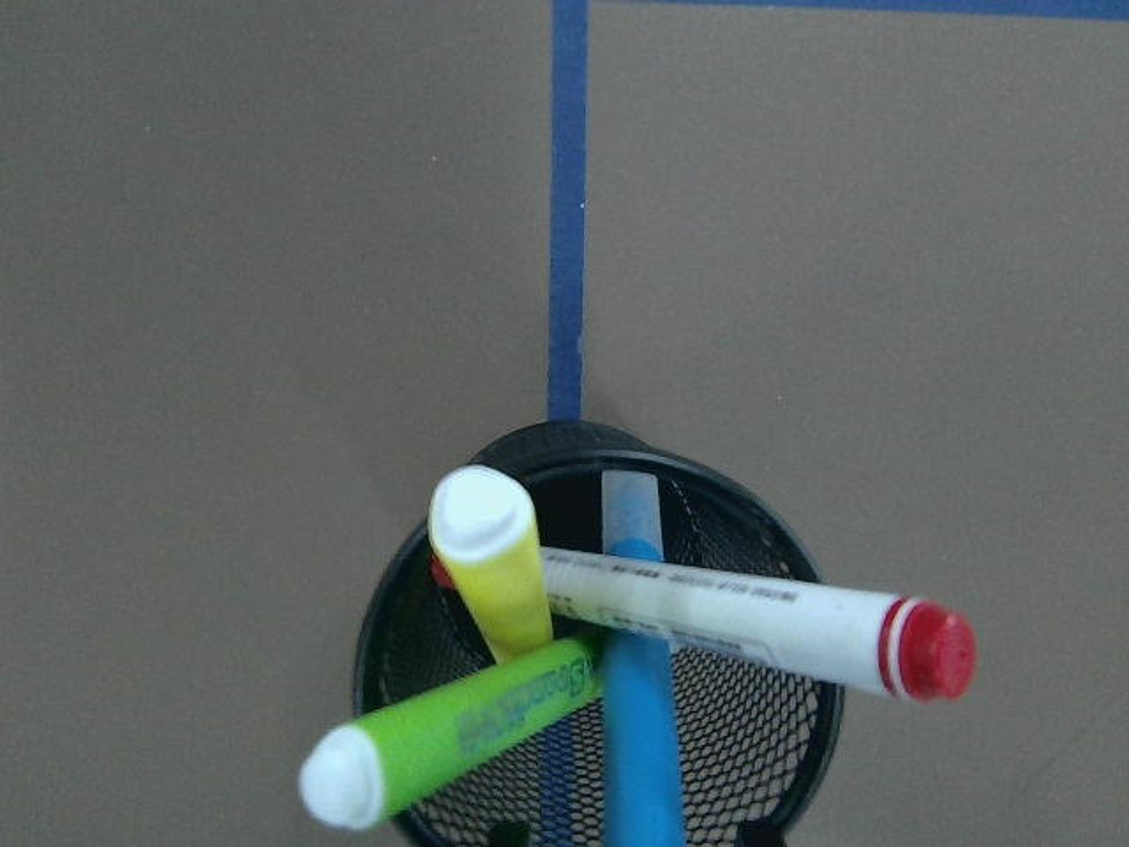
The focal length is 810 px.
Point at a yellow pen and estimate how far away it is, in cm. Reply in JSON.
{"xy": [480, 519], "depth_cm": 12.2}
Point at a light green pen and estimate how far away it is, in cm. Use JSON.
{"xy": [397, 754], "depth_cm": 12.6}
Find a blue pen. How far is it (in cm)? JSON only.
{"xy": [641, 731], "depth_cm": 15.6}
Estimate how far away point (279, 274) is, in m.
0.231
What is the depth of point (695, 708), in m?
0.195
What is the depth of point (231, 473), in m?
0.235
